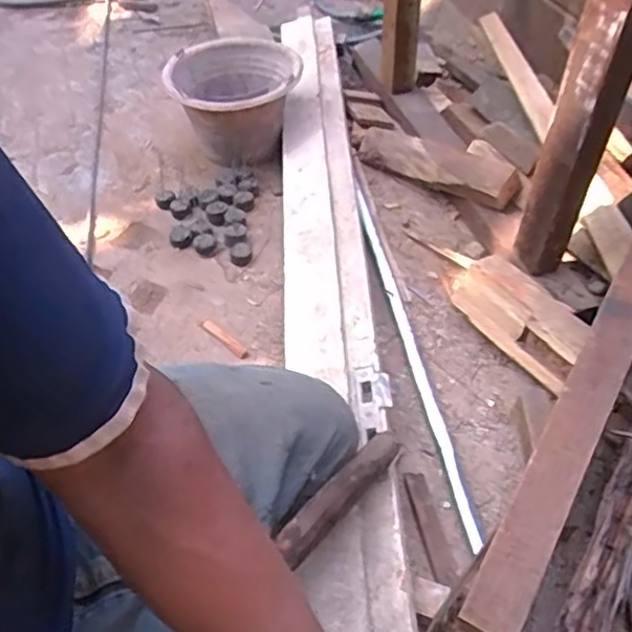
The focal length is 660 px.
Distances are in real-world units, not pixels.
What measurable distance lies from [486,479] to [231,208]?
62.3 centimetres

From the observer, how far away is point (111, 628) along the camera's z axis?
0.433 metres

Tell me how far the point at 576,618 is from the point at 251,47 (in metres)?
1.114

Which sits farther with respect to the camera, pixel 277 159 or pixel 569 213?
pixel 277 159

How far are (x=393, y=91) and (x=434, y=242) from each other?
0.506m

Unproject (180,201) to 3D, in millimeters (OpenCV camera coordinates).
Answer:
(-236, -200, 1158)

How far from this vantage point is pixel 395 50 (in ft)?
4.455

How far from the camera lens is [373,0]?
5.619 ft

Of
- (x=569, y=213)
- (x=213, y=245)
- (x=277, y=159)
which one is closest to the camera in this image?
(x=569, y=213)

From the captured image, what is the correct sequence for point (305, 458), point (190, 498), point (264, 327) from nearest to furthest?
1. point (190, 498)
2. point (305, 458)
3. point (264, 327)

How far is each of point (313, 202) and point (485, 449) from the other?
0.483 metres

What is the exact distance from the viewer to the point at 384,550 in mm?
662

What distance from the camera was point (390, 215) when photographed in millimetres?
1149

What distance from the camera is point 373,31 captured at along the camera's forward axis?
5.193 feet

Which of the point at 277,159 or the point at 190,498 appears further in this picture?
the point at 277,159

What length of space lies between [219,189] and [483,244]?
469 mm

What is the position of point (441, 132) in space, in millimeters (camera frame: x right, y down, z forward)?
(235, -342, 1233)

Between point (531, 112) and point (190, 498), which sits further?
point (531, 112)

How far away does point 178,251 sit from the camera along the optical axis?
1091mm

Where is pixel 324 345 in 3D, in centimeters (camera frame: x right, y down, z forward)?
(1.1, 3.8, 85.3)

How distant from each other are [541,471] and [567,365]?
21.2cm

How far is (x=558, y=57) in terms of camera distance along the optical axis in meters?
1.276

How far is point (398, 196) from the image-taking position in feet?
3.880
